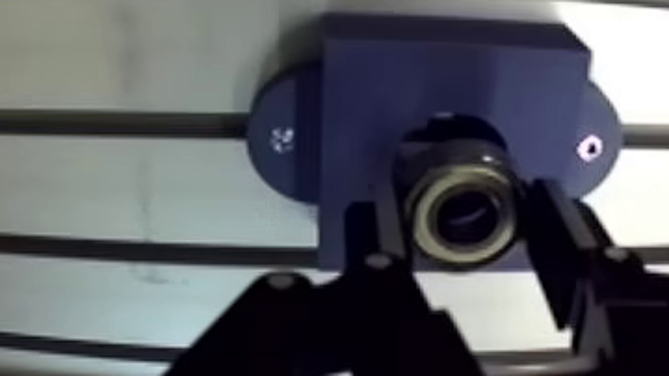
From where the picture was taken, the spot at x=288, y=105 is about 8.2 inches away.
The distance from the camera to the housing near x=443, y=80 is 7.5 inches.
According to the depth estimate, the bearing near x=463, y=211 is 7.1 inches from the camera.
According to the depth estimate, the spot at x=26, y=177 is 9.1 inches from the camera.
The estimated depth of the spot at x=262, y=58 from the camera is 8.4 inches.
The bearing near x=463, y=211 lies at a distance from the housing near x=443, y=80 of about 1.4 inches.
